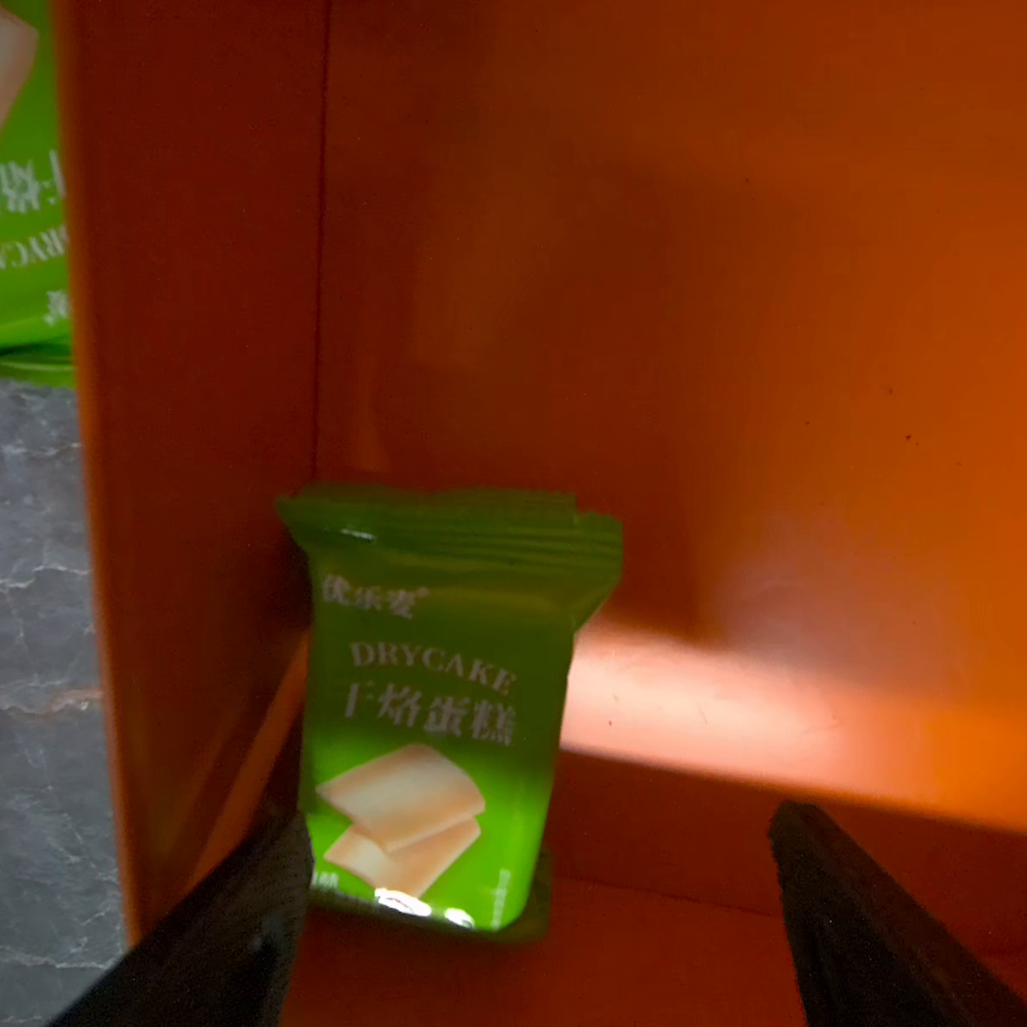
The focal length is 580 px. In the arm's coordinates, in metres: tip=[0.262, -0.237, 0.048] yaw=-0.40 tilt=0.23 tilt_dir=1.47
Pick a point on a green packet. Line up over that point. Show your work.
Green packet: at (460, 586)
Where the gripper would land: (546, 814)
Gap right in the image ≈ -0.013 m
Gap up in the image ≈ 0.039 m
Image right, in the arm's axes = (cos(yaw), sin(yaw)) = (cos(-0.40), sin(-0.40)) = (0.921, -0.389)
Image up, in the arm's axes = (-sin(yaw), cos(yaw)) = (0.389, 0.921)
Move = gap right × image right + gap up × image up = -0.013 × (0.921, -0.389) + 0.039 × (0.389, 0.921) = (0.003, 0.041) m
Goal = tip + move = (0.262, -0.237) + (0.003, 0.041) = (0.265, -0.196) m
Distance to move = √(0.003² + 0.041²) = 0.041 m
Already lined up (within 0.02 m)? 0.041 ≥ 0.02, so no
